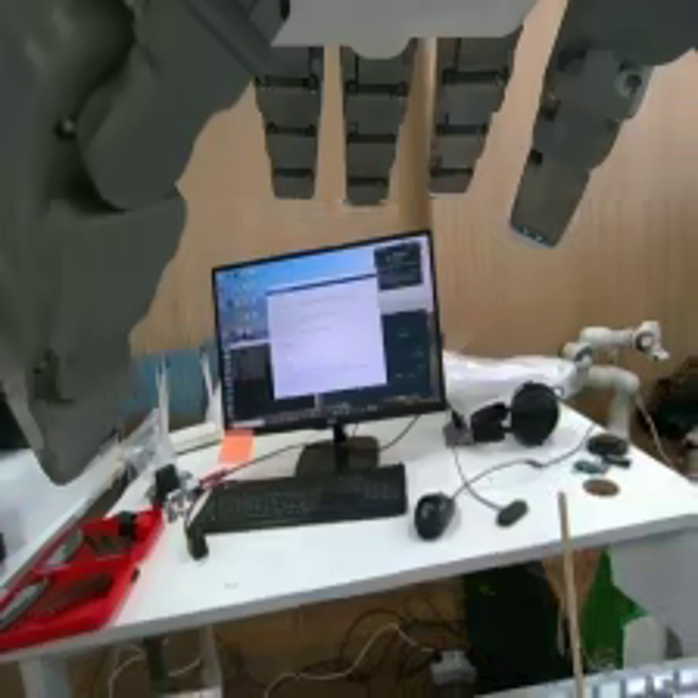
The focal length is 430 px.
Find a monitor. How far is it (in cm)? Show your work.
Location: (334, 338)
Endpoints: (222, 362), (439, 343)
Apparent span = √((439 - 222)² + (362 - 343)²) = 218 px
True span ≈ 53.1 cm
Distance from the camera = focal length × true span / apparent span = 430 × 53.1 / 218 = 104.7 cm
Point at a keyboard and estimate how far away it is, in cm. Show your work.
Location: (375, 493)
Endpoints: (202, 509), (404, 490)
Apparent span = √((404 - 202)² + (509 - 490)²) = 203 px
True span ≈ 42.9 cm
Distance from the camera = focal length × true span / apparent span = 430 × 42.9 / 203 = 90.9 cm
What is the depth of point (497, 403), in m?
1.101
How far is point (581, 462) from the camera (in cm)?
88.4
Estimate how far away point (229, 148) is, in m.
2.695
